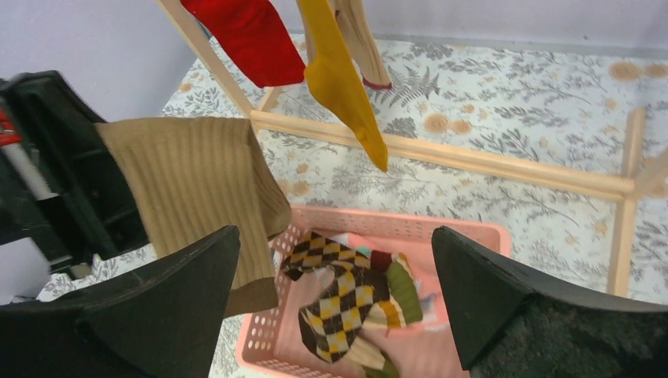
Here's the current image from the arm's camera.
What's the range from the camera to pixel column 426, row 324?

408 millimeters

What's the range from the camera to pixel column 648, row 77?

505 millimeters

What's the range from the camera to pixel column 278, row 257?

472 millimeters

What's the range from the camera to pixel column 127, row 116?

752 millimeters

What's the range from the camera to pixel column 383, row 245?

494 millimeters

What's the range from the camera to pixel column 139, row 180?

187 millimeters

